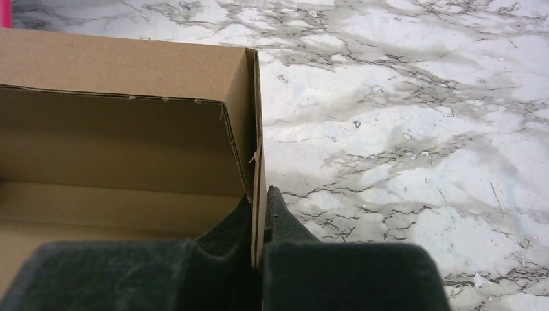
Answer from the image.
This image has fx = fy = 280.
<question>What's the depth of pixel (225, 15) in this frame in m? Leave out the unit.</question>
<answer>0.304</answer>
<question>What's the depth of pixel (523, 256) in this frame in m? Leave out the unit.</question>
<answer>0.179</answer>
<question>What's the depth of pixel (61, 233) in this frame in m? Leave out the unit.</question>
<answer>0.180</answer>
<question>What's the depth of pixel (524, 221) in this frame in m? Leave out the unit.</question>
<answer>0.190</answer>
<question>What's the depth of pixel (341, 210) in this frame in m? Leave out the unit.</question>
<answer>0.195</answer>
<question>What's the depth of pixel (536, 17) in this frame in m? Leave out the unit.</question>
<answer>0.298</answer>
<question>How far away does pixel (346, 140) sit from the point where this was shot in m? Leave out the unit.</question>
<answer>0.224</answer>
<question>I'm wondering how far pixel (225, 15) is from pixel (346, 140). (in m) Leave out the unit.</question>
<answer>0.196</answer>
